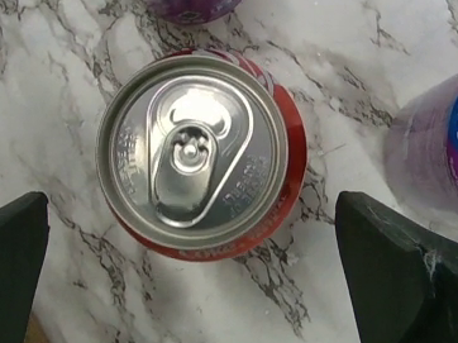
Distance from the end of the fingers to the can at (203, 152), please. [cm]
1.9 centimeters
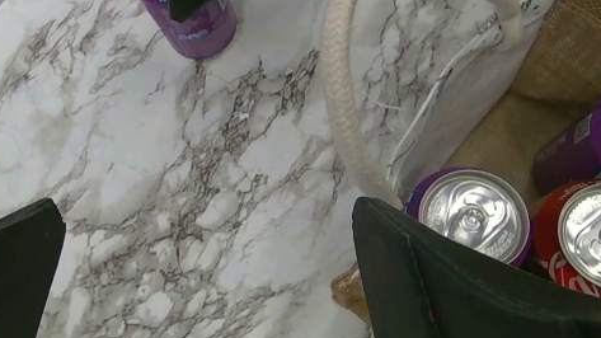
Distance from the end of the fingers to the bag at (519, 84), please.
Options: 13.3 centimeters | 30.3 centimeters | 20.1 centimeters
30.3 centimeters
